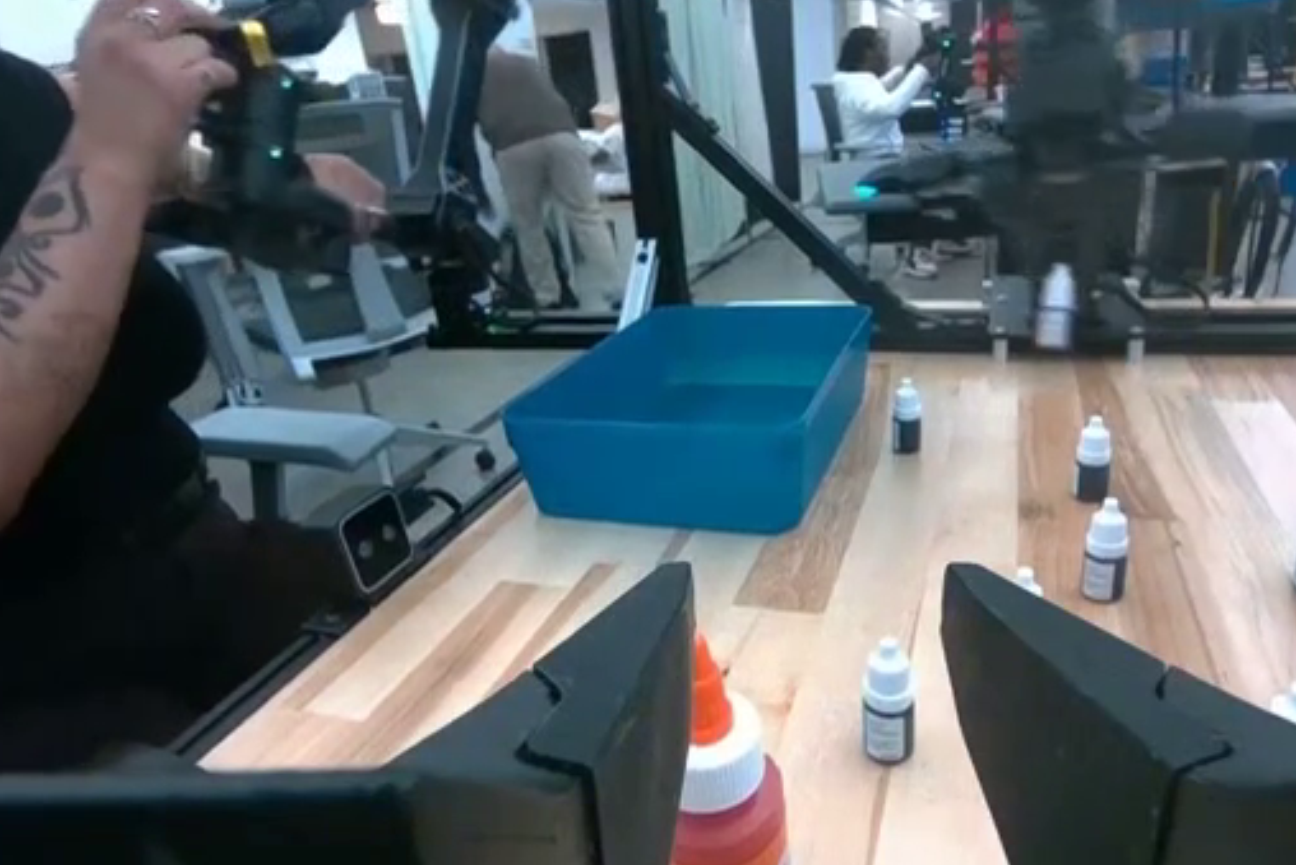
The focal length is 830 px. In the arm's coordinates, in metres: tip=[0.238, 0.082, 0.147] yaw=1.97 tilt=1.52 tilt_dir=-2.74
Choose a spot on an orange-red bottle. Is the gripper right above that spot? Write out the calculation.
Orange-red bottle: at (725, 792)
Going straight down, the gripper lands: below the image
Error right in the image: about -0.016 m
Error up in the image: about 0.052 m
Image right, in the arm's axes = (cos(yaw), sin(yaw)) = (cos(1.97), sin(1.97)) = (-0.389, 0.921)
Image up, in the arm's axes = (-sin(yaw), cos(yaw)) = (-0.921, -0.389)
Move = error right * image right + error up * image up = -0.016 * (-0.389, 0.921) + 0.052 * (-0.921, -0.389) = (-0.042, -0.035) m
New position = tip + move = (0.238, 0.082) + (-0.042, -0.035) = (0.196, 0.047) m
Length of the move = sqrt((-0.042)^2 + (-0.035)^2) = 0.055 m
Lined up (within 0.02 m)? 0.055 >= 0.02, so no
